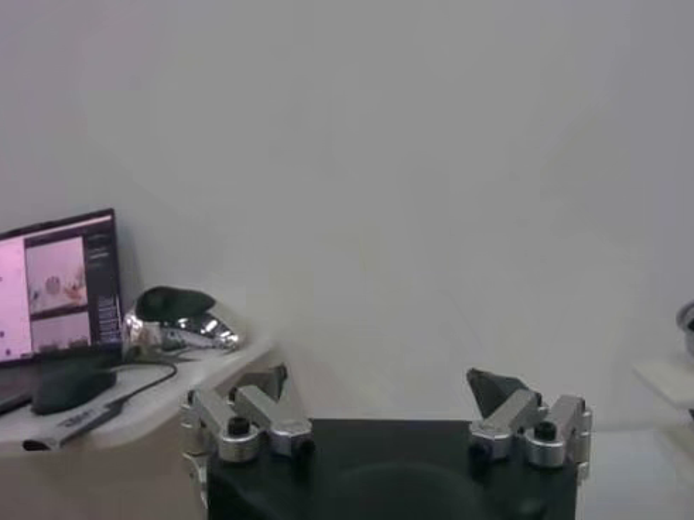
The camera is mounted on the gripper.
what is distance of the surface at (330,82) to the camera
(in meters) 0.722m
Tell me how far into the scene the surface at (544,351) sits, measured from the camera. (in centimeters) 66.8cm
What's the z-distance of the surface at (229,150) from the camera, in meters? 0.773m
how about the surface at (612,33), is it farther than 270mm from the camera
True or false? true
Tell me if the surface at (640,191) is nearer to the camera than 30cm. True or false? false
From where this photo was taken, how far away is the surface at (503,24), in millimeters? 650mm
